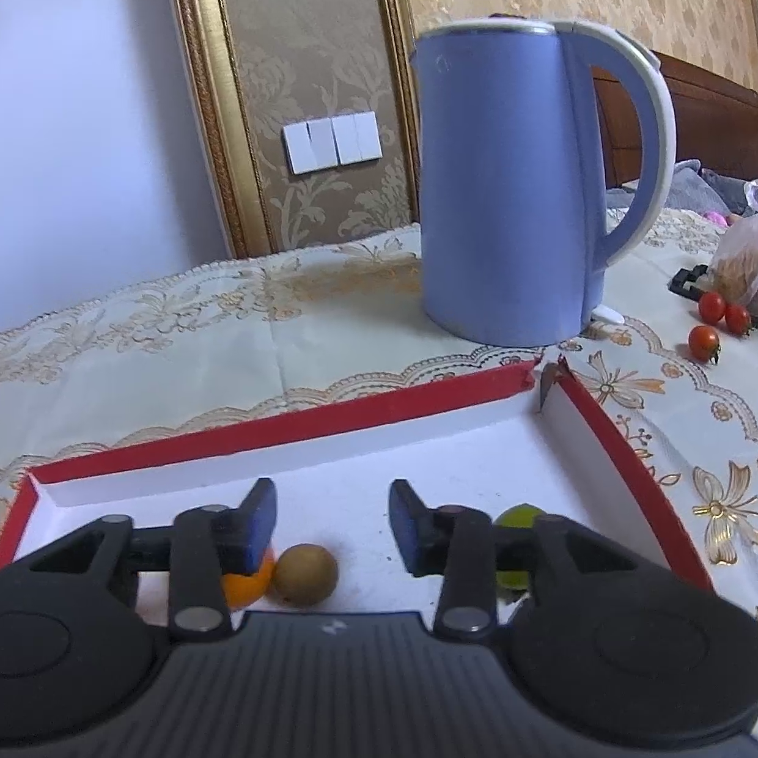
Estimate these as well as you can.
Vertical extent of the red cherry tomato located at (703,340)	2 cm
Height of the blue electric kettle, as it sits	22 cm
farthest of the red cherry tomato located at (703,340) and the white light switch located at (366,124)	The white light switch
